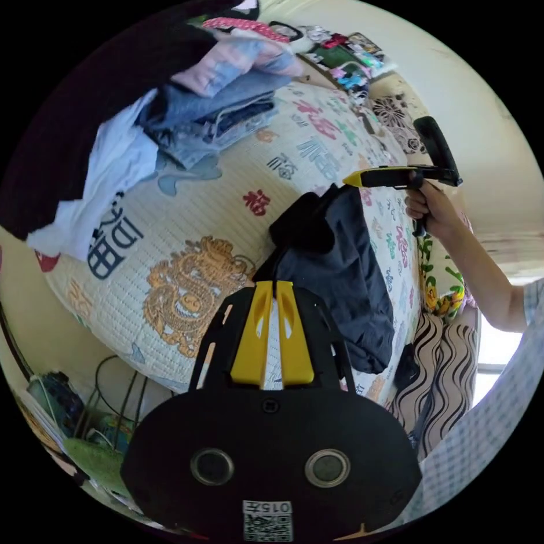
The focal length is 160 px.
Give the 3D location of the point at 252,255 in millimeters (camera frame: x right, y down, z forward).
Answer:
(-33, -28, 283)

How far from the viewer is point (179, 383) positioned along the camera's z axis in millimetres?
193

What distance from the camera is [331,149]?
1.510 feet

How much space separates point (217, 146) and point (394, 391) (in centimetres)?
143.2

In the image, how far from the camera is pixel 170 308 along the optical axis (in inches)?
7.91

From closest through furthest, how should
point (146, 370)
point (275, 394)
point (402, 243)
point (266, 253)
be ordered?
point (275, 394) → point (146, 370) → point (266, 253) → point (402, 243)

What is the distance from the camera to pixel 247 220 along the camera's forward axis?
0.280 metres

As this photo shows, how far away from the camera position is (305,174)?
1.196 ft

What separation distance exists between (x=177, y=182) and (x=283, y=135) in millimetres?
310

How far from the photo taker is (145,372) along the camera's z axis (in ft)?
0.558

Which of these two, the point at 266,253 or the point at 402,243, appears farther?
the point at 402,243

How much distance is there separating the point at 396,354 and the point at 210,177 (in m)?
1.069

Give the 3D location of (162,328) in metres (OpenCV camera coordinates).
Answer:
(-0.154, 0.077, 0.190)

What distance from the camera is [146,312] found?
0.181m

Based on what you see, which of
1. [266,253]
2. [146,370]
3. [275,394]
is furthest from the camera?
[266,253]

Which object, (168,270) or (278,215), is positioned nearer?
(168,270)

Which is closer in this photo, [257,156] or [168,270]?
[168,270]

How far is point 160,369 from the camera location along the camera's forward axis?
182 millimetres

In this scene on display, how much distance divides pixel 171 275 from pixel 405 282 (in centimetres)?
101.3

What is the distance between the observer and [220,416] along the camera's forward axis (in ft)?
0.131

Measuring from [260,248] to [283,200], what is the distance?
0.391 feet

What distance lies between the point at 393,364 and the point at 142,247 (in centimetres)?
107.0

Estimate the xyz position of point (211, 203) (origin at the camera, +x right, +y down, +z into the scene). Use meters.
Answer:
(-0.101, -0.116, 0.249)
